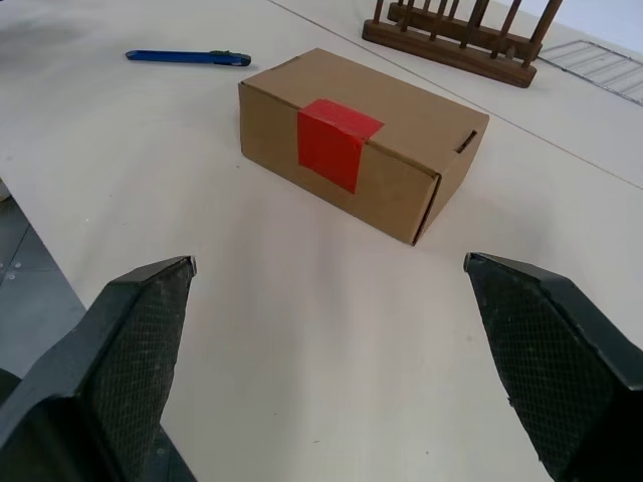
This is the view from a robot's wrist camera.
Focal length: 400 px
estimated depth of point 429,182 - 8.6 inches
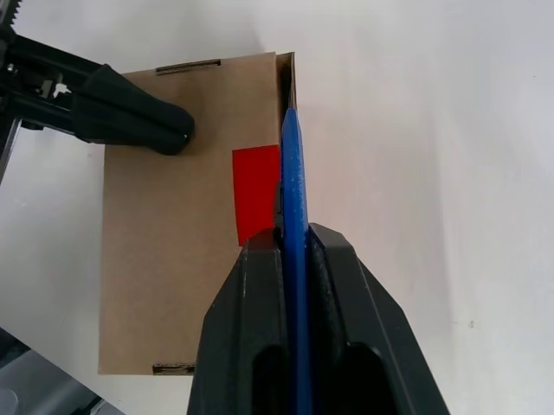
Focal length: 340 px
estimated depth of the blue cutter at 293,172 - 3.6 inches
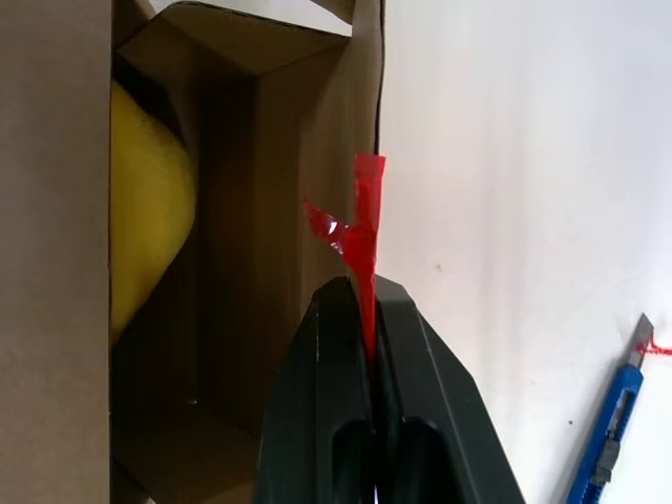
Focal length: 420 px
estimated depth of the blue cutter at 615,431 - 8.0 inches
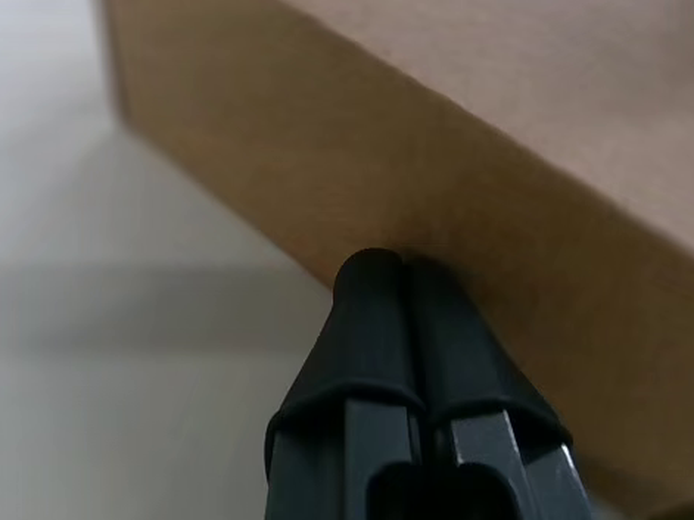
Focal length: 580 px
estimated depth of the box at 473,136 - 3.0 inches
